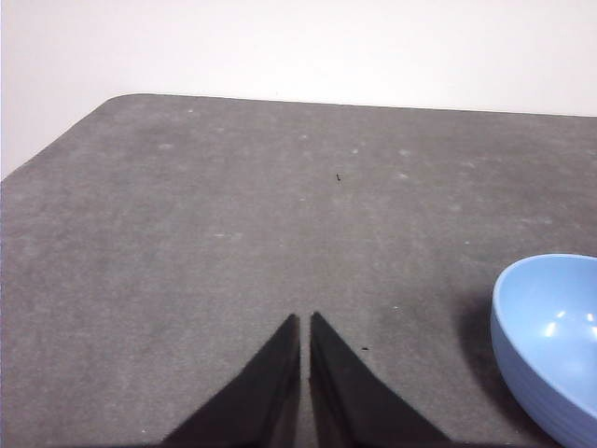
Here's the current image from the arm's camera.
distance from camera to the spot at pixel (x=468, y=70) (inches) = 27.0
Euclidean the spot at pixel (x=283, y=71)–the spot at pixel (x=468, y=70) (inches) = 11.7
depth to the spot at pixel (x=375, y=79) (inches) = 27.1
